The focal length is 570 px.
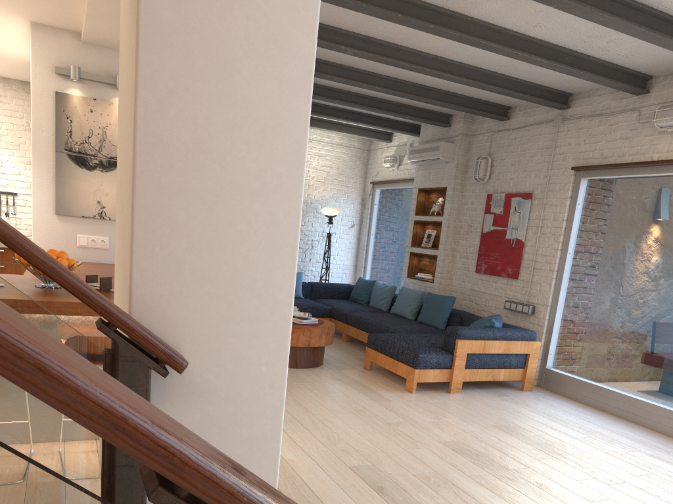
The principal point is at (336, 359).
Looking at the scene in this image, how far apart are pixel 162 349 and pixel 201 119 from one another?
0.58 metres

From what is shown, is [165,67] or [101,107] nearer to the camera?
[165,67]

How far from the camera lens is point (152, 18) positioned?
1.33m

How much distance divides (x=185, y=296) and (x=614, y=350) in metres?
5.02

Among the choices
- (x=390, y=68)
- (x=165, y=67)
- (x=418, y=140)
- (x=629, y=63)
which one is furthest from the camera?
(x=418, y=140)

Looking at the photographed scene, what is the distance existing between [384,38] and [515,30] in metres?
1.08

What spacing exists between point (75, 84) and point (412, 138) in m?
5.02

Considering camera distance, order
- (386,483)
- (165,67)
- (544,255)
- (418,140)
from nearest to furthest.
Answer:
(165,67) → (386,483) → (544,255) → (418,140)

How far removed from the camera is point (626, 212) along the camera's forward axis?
5.38 metres

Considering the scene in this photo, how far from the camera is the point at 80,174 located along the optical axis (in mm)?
4993

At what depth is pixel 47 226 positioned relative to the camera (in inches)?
197

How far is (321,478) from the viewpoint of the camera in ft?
11.0

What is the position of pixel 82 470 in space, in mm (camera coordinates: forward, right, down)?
(1445, -641, 282)

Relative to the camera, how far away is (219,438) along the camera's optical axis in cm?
165

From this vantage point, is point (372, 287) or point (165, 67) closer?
point (165, 67)

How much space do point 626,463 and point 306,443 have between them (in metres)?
2.32

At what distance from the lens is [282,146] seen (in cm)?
152

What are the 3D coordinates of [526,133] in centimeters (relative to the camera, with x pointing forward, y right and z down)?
(640, 212, -252)

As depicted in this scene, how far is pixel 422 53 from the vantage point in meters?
5.04

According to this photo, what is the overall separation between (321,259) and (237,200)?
8.36 meters

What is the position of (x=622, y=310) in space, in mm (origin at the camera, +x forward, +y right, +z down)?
(5421, 2702, -454)

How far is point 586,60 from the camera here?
4728mm

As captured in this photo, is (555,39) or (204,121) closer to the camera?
(204,121)
